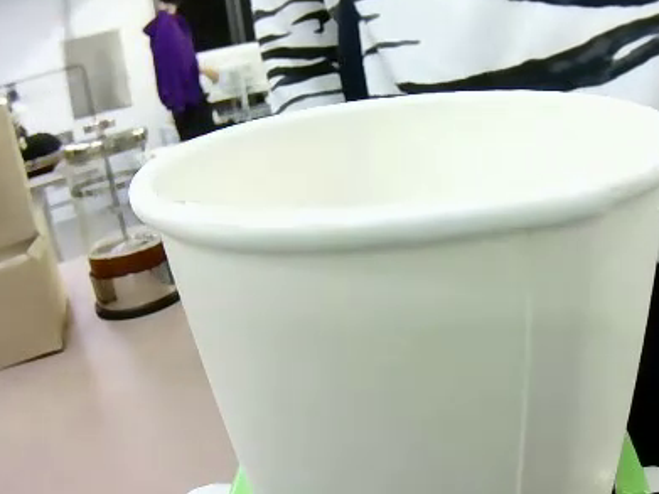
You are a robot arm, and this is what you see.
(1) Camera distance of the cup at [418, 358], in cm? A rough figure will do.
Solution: 7cm
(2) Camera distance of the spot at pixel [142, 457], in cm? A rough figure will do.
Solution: 34cm
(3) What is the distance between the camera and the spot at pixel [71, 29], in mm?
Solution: 5661mm
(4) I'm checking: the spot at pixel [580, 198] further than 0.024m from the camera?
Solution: Yes
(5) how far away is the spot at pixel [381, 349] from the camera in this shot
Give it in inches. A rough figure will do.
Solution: 3in
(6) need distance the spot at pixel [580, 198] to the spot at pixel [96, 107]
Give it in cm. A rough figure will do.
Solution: 640cm
